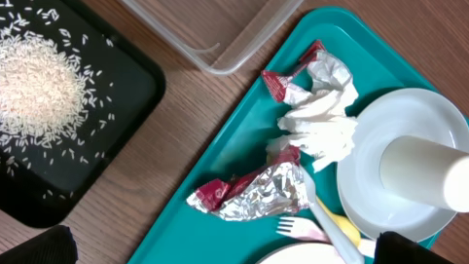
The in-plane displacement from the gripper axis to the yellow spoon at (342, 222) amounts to 134 mm to the right and 180 mm down.
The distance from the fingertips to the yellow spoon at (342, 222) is 306 mm.
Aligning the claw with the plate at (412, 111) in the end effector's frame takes 224 mm to the right and 72 mm down.
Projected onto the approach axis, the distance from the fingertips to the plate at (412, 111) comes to 280 mm.
